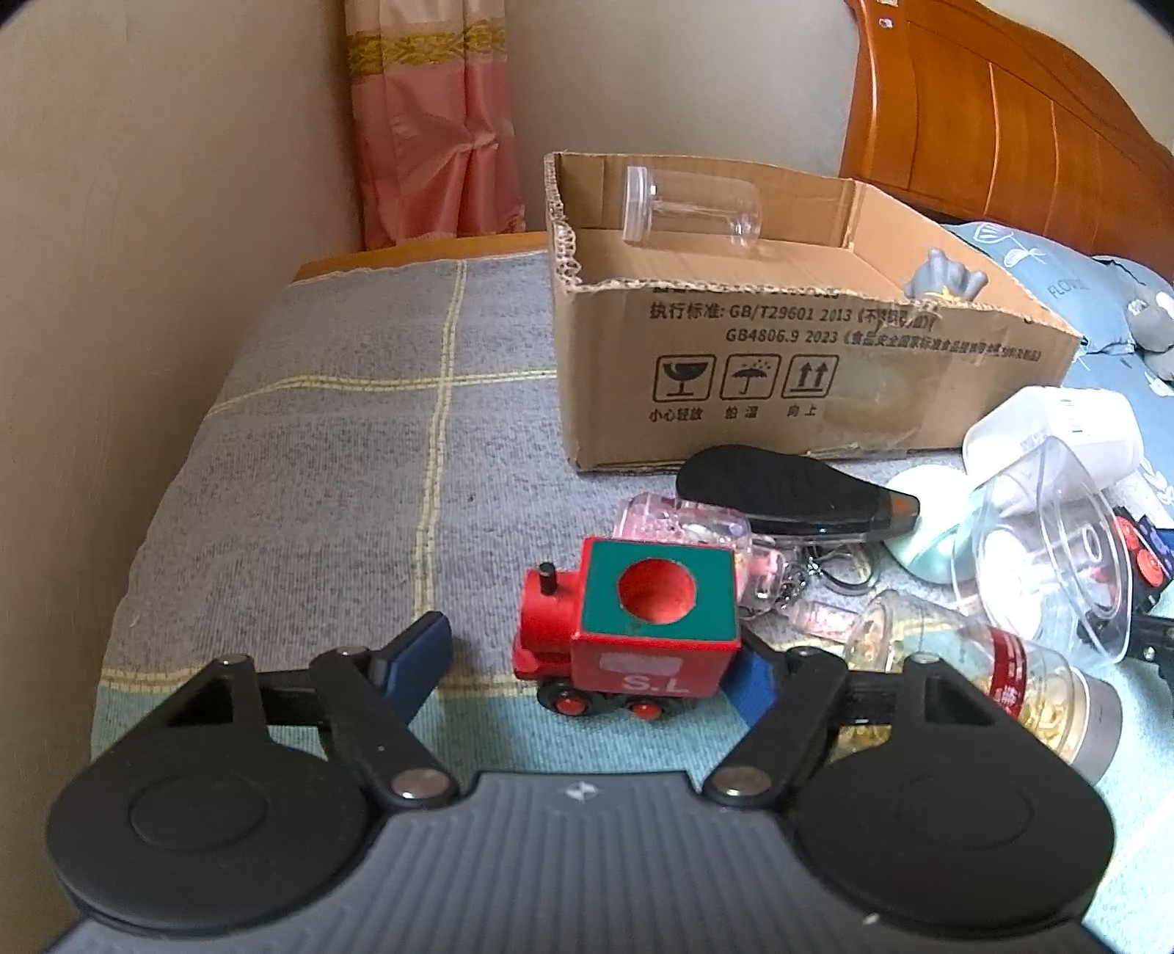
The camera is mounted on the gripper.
Q: If you number the objects in this photo along a horizontal line so that the grey figurine at 939,276 gets a larger number than the red toy vehicle at 637,627, do you start counting from the left or right?
A: left
Q: To crop the grey figurine at 939,276 out of this picture while leaving the red toy vehicle at 637,627 in, which edge, left or right, should the crop come from?
A: right
Q: If the camera fired its flash, would the red toy vehicle at 637,627 catch less of that light than the grey figurine at 939,276?
A: no
